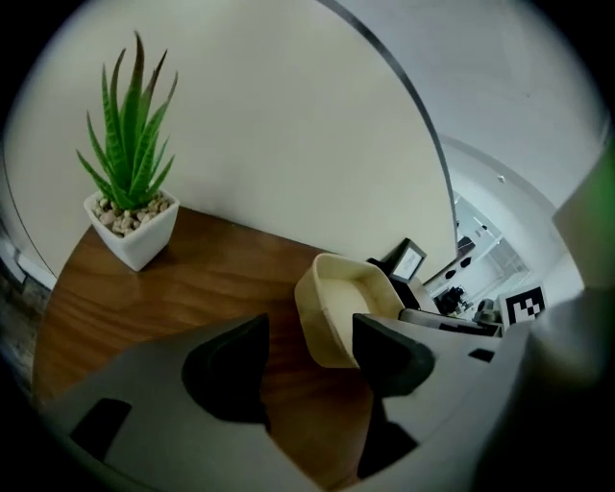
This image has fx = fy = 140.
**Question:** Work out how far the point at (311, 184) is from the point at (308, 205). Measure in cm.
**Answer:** 2.9

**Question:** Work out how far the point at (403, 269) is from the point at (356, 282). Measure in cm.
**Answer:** 22.2

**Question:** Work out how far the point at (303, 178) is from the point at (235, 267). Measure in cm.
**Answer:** 12.0

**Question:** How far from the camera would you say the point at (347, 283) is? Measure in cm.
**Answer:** 21.1

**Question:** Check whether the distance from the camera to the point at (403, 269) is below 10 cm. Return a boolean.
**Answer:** False

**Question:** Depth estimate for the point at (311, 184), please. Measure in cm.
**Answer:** 16.5

